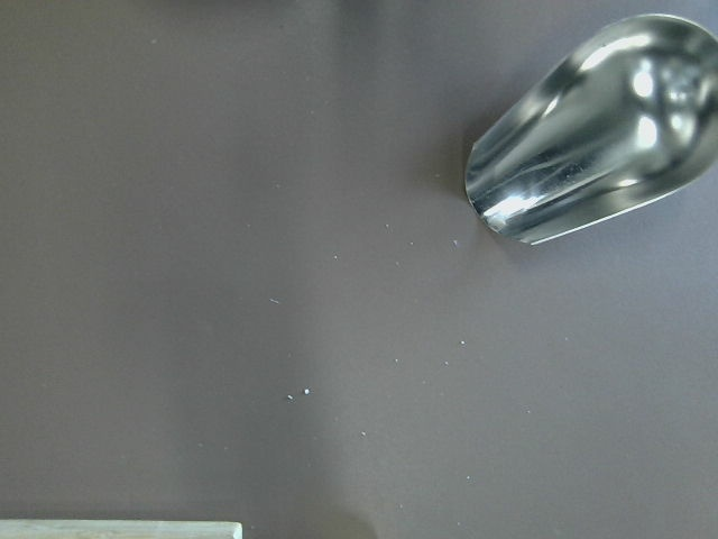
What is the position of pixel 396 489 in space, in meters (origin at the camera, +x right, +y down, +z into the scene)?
(0.023, 0.142, 0.333)

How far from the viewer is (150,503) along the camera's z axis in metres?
0.33

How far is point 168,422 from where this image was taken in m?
0.33

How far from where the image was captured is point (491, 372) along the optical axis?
0.33m

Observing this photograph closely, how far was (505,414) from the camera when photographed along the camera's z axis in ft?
1.09

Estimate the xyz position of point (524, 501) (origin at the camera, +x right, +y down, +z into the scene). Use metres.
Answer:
(0.106, 0.151, 0.335)

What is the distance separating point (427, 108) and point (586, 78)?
9.0 centimetres

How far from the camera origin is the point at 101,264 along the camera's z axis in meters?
0.32

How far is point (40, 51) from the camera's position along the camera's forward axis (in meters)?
0.32

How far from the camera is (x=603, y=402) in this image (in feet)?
1.09

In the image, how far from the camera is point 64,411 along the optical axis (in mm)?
328

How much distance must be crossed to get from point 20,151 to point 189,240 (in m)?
0.12

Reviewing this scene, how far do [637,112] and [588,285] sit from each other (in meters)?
0.11

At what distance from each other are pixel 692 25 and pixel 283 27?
0.745 feet

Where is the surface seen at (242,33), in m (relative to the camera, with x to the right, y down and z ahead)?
(-0.072, -0.144, 0.317)

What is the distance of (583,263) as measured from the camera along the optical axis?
327 mm

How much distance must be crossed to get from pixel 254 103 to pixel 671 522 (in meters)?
0.38

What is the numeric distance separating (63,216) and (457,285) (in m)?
0.25
